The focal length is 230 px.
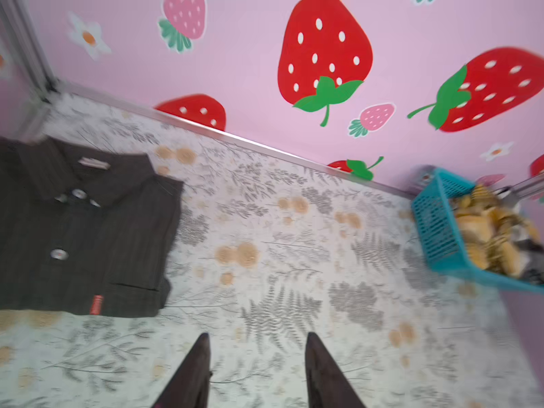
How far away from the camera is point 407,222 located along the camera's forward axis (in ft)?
2.02

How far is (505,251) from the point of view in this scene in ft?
1.76

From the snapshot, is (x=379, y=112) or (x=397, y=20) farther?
(x=379, y=112)

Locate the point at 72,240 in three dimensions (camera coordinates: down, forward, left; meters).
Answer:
(0.046, 0.292, 0.269)

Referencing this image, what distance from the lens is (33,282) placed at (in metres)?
0.25

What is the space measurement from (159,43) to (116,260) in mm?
335

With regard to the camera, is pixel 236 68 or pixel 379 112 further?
pixel 379 112

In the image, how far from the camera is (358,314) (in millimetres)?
434

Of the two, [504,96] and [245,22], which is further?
[504,96]

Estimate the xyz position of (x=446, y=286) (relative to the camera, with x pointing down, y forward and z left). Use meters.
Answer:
(0.185, 0.564, -0.419)

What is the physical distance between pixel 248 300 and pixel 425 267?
1.489 feet

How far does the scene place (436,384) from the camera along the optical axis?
16.99 inches

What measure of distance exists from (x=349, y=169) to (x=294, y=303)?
0.38 meters

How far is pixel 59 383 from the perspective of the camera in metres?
0.24

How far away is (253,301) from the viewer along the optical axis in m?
0.37

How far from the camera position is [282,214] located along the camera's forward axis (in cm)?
47.2

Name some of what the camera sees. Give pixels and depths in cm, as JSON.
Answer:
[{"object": "folded charcoal shirt", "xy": [31, 230], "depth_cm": 27.9}]

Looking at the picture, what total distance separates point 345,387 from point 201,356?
4.7 centimetres
